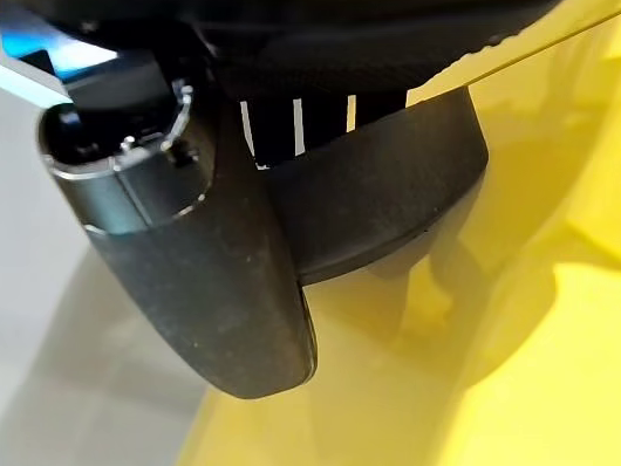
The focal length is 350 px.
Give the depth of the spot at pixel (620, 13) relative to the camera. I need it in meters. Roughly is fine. 0.14
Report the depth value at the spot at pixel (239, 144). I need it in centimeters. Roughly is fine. 6
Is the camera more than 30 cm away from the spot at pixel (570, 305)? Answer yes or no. no
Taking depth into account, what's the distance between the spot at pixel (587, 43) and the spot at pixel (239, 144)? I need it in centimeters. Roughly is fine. 17
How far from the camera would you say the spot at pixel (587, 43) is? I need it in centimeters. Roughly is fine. 15
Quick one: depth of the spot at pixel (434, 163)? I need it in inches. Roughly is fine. 4
